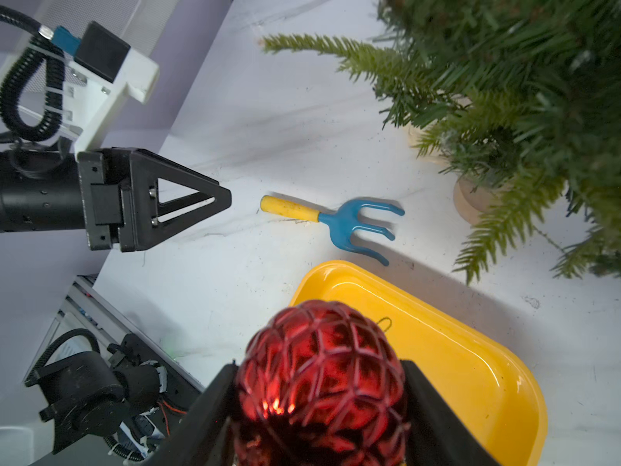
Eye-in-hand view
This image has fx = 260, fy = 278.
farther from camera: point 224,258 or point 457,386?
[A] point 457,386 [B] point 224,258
B
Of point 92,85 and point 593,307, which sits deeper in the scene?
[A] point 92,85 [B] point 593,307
B
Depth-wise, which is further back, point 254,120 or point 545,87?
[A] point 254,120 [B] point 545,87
A
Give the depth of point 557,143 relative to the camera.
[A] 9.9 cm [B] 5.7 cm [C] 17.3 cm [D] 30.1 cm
A
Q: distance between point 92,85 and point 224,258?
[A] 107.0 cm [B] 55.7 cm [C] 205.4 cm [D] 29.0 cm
D
